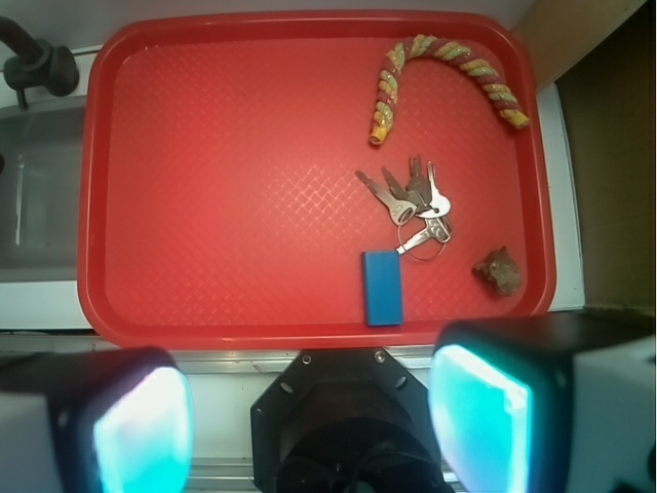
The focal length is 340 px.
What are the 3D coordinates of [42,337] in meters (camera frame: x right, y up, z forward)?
(-0.243, -0.078, 0.287)

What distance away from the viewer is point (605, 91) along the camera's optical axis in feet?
0.844

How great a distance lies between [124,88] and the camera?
0.984ft

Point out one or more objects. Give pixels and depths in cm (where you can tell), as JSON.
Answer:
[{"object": "rock", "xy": [498, 269], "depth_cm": 26.5}, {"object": "red tray", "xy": [205, 185], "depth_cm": 29.4}, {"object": "braided rope toy", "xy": [448, 50]}, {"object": "blue block", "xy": [382, 289], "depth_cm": 27.6}]

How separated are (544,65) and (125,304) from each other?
0.416 metres

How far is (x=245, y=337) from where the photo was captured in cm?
27.5

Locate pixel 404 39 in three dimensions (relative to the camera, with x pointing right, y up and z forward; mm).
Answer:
(83, 189, 292)

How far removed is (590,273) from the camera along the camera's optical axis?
296 millimetres

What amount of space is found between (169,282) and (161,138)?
5.08 inches

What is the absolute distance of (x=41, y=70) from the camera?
28.0 cm

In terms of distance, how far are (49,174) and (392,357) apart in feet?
1.140

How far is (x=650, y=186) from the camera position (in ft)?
0.750

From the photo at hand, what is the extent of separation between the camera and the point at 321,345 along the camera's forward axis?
0.273 m

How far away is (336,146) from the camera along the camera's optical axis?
29.8 centimetres

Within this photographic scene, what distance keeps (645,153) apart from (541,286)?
13.0 centimetres
